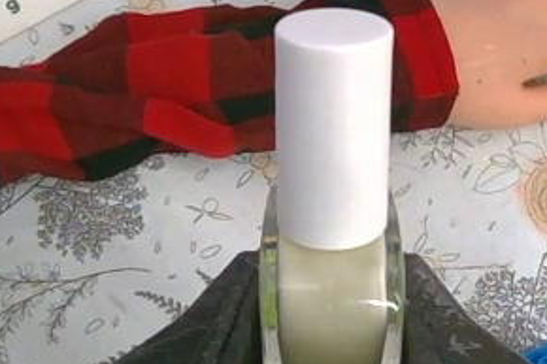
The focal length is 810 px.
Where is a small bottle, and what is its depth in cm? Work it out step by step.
Location: (331, 231)
Endpoints: (263, 233), (397, 233)
Size in pixels = 397 - 263 = 134 px
Physical size ≈ 1.9 cm
Depth = focal length · physical size / size in pixels = 810 · 1.9 / 134 = 11.5 cm
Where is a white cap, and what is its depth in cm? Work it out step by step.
Location: (331, 42)
Endpoints: (333, 10), (333, 249)
Size in pixels = 249 - 10 = 239 px
Physical size ≈ 3.2 cm
Depth = focal length · physical size / size in pixels = 810 · 3.2 / 239 = 10.8 cm
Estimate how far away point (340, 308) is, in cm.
11.3
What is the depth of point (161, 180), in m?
0.372
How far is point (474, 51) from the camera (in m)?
0.359
